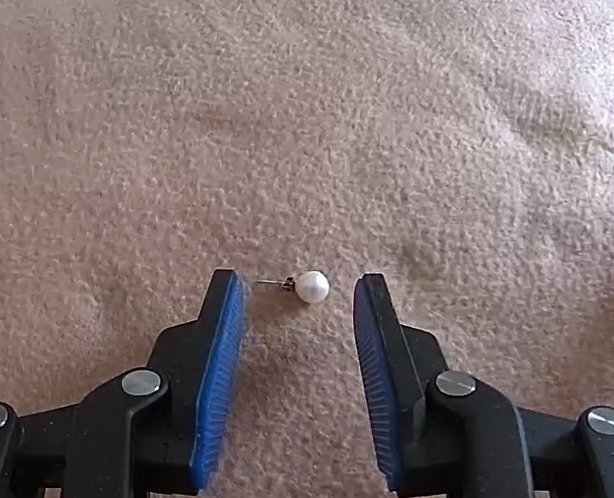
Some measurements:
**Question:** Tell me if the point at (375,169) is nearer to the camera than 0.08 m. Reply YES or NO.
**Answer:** NO.

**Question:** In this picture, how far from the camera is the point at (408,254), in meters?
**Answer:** It's 0.152 m away.

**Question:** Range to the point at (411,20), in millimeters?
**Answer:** About 199 mm from the camera.

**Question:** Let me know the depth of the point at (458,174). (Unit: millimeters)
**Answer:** Depth: 167 mm.

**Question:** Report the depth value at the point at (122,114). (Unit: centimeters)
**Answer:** Depth: 15.5 cm.

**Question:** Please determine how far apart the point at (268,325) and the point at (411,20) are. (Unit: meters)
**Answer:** roughly 0.145 m

